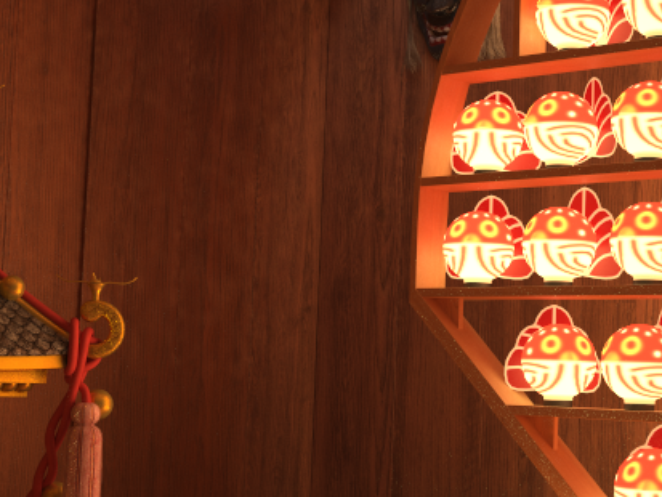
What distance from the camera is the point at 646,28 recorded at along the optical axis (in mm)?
2544

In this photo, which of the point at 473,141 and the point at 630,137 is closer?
the point at 630,137

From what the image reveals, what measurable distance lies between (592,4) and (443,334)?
69cm

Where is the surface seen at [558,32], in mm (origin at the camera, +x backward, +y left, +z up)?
(-2648, -427, 405)

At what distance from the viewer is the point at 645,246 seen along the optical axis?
8.12 ft

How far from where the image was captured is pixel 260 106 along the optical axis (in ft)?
11.9

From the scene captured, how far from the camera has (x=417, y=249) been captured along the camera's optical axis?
2806mm

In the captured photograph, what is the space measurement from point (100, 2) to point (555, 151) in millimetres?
1167

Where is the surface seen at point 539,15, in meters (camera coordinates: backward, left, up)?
(-2.67, -0.39, 0.44)

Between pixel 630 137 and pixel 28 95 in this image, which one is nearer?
pixel 630 137

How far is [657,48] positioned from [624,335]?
0.51 m

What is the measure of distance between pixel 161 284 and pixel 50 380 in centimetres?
39

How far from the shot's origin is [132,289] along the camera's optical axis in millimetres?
3278

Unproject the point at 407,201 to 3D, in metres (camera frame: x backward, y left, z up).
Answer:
(-3.62, -0.20, 0.12)

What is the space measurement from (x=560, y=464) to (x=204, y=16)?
151cm

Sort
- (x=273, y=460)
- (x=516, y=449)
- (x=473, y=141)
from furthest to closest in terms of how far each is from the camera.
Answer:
(x=273, y=460), (x=516, y=449), (x=473, y=141)

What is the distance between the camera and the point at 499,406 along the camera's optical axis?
2.65m

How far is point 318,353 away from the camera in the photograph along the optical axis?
3.76m

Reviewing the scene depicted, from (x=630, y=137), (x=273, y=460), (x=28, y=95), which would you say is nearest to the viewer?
(x=630, y=137)

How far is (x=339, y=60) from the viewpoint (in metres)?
3.81

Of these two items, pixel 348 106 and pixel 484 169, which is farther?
pixel 348 106

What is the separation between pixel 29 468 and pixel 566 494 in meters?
1.18

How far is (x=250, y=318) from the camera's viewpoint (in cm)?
358
